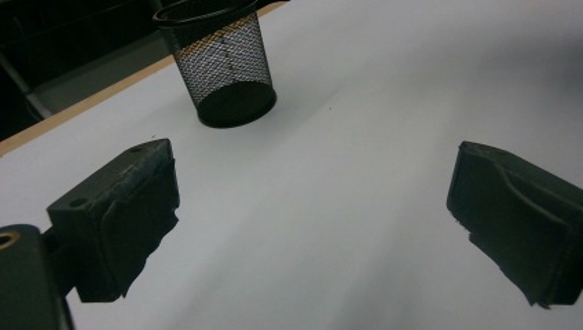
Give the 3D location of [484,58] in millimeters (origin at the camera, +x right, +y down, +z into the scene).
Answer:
(200, -109, 304)

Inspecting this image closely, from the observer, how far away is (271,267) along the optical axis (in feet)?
0.54

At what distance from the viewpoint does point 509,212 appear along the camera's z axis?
0.07 m

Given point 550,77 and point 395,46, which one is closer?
point 550,77

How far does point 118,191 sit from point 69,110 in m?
0.45

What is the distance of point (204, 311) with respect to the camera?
0.493ft

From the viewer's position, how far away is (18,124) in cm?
131.4

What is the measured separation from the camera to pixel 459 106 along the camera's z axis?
248mm

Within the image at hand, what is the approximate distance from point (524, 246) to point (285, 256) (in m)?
0.12

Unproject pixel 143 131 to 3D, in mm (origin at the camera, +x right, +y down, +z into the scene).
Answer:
(-150, -34, 303)

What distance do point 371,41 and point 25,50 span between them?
169.3 cm

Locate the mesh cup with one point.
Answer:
[223,65]

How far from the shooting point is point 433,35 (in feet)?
1.21

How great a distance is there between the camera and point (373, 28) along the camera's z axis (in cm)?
42.2

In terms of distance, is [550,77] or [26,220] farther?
[550,77]

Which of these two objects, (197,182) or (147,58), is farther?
(147,58)

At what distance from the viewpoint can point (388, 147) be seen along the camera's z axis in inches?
8.75

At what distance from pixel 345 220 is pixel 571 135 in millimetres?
169
